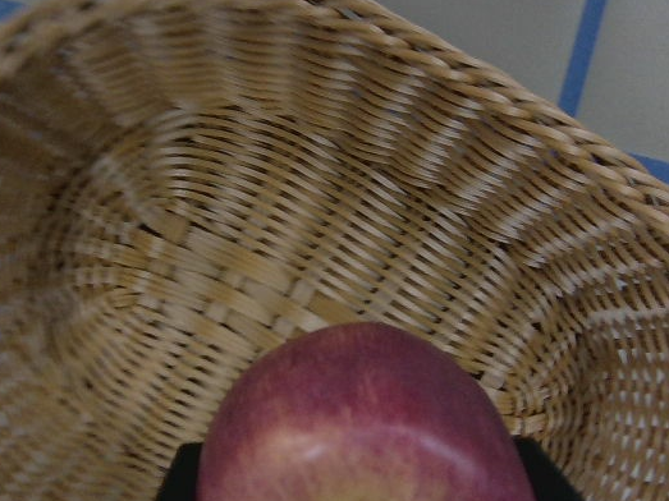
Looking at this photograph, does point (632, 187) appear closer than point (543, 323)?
Yes

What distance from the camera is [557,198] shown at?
0.241 meters

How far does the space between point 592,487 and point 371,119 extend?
0.199 metres

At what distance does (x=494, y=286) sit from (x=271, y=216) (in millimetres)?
108

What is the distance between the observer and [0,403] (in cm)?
23.3

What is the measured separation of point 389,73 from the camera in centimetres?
22.2

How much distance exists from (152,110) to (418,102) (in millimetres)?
110

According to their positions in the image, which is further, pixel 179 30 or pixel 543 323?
pixel 543 323

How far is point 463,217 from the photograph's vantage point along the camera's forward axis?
0.273 metres

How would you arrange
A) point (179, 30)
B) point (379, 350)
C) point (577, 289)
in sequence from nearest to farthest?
point (379, 350) < point (179, 30) < point (577, 289)

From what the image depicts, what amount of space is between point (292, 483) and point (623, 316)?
20.1 cm

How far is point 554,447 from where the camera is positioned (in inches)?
11.25

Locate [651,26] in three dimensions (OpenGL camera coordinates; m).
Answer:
(0.147, 0.104, -0.277)

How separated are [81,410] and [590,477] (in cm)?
23.5

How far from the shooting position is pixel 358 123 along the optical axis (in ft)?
0.817

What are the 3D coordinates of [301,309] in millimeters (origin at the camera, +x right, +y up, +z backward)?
(-15, -27, -267)

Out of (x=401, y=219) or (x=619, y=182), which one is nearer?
(x=619, y=182)

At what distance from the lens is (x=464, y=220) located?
27.4 cm

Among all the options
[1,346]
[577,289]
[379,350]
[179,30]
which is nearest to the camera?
[379,350]

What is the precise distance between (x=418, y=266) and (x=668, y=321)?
0.105 m

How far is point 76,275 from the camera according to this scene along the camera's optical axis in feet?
0.822

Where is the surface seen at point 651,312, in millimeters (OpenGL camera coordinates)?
(134, -26, -254)

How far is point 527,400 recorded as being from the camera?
0.929 ft
